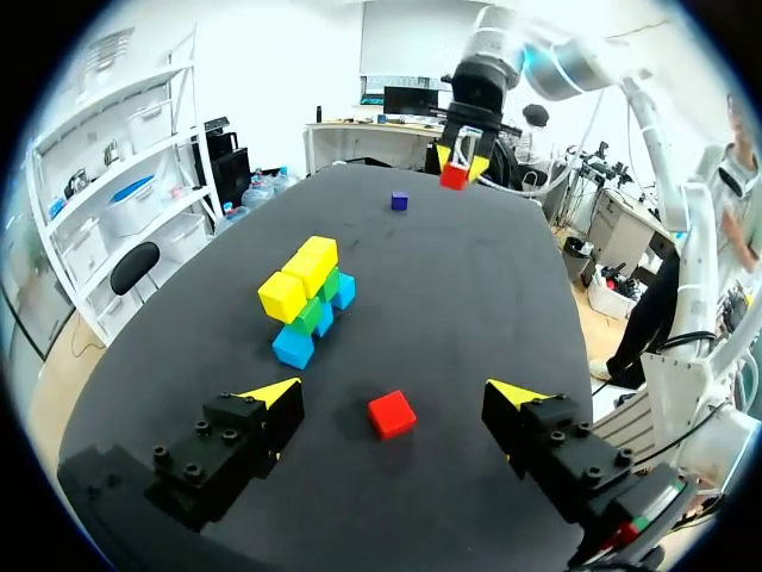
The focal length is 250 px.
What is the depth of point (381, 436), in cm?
19.1
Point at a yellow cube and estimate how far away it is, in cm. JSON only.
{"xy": [281, 294], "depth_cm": 19.6}
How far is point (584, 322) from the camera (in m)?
1.30
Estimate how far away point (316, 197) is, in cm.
55.7
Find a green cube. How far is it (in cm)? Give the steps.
Position in the image: (307, 318)
Opposite edges: (299, 332), (319, 302)
Size in the image = √((319 - 299)² + (332 - 302)²) = 36 px
True size ≈ 3.5 cm
Depth = focal length · true size / size in the image = 250 · 3.5 / 36 = 24.3 cm
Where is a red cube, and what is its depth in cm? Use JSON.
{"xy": [393, 416], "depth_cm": 18.7}
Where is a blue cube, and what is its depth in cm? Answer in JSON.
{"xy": [294, 348], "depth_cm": 22.6}
